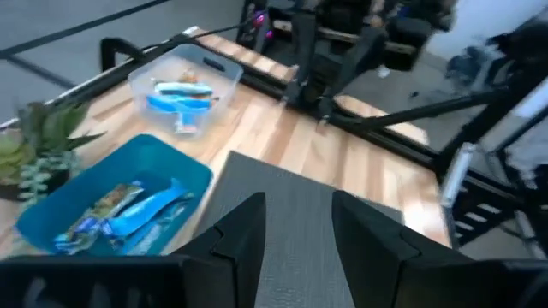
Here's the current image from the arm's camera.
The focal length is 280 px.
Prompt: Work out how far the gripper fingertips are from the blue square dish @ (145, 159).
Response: 0.374 meters

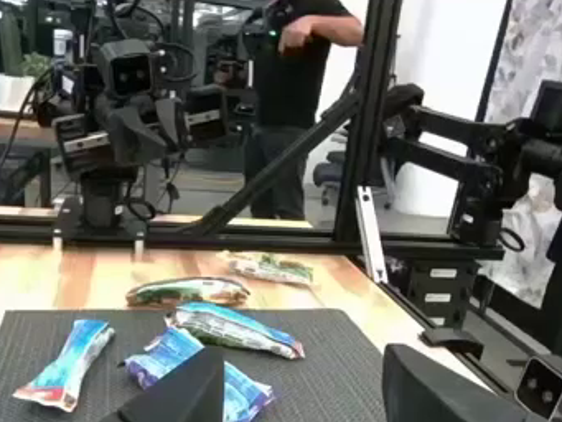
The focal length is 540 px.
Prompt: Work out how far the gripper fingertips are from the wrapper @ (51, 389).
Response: 0.323 meters

